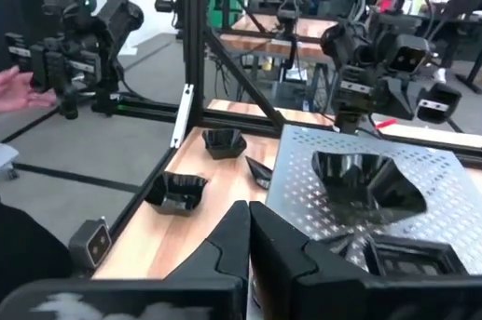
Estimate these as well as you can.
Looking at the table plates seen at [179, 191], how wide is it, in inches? 3.5
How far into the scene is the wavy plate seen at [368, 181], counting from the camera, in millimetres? 316
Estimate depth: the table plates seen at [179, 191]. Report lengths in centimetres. 52.7
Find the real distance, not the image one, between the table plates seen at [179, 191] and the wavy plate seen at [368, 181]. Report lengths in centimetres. 31.3
